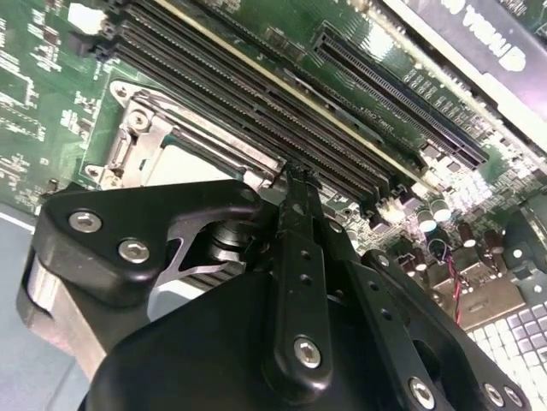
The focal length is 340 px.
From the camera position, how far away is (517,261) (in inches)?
6.84

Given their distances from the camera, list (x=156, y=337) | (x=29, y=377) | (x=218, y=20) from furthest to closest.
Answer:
(x=29, y=377) → (x=218, y=20) → (x=156, y=337)

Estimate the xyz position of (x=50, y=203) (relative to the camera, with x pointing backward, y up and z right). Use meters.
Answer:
(-0.070, 0.000, -0.046)

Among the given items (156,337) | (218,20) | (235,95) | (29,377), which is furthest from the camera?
(29,377)

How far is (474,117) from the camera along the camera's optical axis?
0.463ft

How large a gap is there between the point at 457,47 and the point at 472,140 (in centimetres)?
9.8

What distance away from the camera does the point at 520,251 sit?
173mm

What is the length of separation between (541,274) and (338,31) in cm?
14.8

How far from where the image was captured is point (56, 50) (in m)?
0.142

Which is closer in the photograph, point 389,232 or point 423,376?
point 423,376

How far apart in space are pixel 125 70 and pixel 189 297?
6.32 inches

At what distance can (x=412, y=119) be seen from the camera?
13.5 cm

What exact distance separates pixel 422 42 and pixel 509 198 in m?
0.139

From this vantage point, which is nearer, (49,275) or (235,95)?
(49,275)

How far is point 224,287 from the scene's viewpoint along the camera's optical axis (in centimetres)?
7.8

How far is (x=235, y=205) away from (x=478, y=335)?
0.156 m

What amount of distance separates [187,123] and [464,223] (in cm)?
15.0

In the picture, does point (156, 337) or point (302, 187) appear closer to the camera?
point (156, 337)

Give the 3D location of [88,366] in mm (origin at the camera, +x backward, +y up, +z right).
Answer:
(-65, -32, -36)

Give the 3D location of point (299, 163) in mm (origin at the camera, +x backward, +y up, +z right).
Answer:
(-163, 19, 13)

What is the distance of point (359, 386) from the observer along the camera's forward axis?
0.221 ft

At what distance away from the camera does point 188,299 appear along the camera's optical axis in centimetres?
24.5

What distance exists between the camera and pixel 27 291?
7.6cm
